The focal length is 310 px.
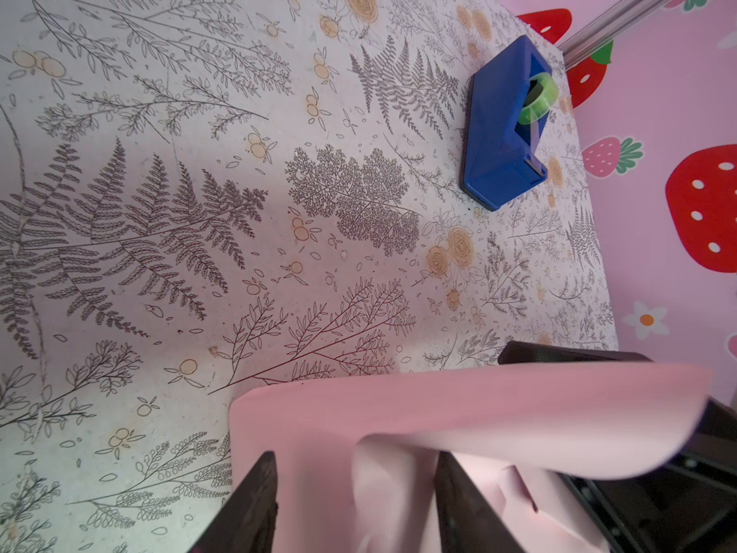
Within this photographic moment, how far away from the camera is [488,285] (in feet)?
1.148

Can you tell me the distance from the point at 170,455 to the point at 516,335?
347 millimetres

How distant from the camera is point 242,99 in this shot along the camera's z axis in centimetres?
21.7

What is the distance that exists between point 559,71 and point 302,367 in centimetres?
66.5

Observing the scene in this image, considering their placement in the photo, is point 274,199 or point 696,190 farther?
point 696,190

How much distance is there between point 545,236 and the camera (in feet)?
1.465

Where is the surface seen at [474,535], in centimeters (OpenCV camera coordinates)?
(2.2, 5.0, 6.3)

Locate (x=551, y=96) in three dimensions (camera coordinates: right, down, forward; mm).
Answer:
(185, -170, 329)

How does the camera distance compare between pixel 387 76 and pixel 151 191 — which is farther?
pixel 387 76

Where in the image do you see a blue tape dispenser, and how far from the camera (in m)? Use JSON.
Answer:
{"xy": [502, 129], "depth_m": 0.324}

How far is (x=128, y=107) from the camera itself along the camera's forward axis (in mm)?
176

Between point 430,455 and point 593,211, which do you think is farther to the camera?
point 593,211

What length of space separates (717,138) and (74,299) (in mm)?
777

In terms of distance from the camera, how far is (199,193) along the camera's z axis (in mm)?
190

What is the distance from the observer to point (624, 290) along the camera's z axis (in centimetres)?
57.9

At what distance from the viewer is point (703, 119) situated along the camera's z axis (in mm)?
505

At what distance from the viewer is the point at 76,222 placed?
15.3 centimetres

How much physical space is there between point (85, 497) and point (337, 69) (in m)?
0.314
